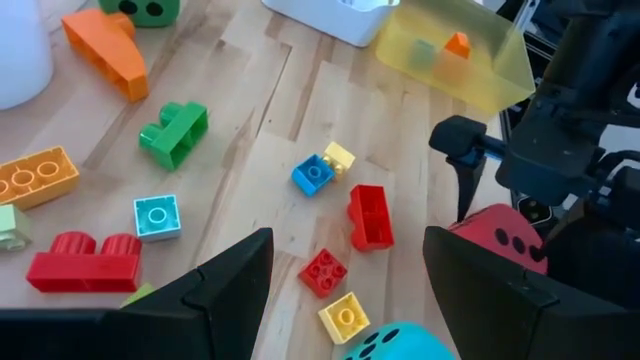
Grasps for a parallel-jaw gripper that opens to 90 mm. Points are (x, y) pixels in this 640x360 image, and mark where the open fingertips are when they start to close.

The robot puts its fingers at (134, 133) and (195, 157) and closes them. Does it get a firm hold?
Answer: Yes

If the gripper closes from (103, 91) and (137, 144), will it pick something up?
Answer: No

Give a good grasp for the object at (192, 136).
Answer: [[145, 122], [200, 150]]

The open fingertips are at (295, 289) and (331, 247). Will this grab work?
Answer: Yes

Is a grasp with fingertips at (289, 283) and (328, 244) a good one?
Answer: Yes

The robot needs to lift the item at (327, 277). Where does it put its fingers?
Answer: [[292, 282], [339, 257]]

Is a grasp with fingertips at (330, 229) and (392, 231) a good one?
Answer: Yes

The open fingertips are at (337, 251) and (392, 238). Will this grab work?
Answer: Yes

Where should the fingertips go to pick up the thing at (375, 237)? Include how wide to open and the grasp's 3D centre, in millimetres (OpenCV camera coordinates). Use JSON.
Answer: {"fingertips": [[343, 191], [376, 261]], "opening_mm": 82, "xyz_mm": [39, 45, 343]}

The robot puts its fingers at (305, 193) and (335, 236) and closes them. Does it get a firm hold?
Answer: No

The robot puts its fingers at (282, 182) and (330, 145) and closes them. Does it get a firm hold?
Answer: Yes

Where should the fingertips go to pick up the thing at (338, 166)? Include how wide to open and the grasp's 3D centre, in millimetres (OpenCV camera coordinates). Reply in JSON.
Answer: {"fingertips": [[304, 153], [334, 191]], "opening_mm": 55, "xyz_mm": [-4, -11, 359]}

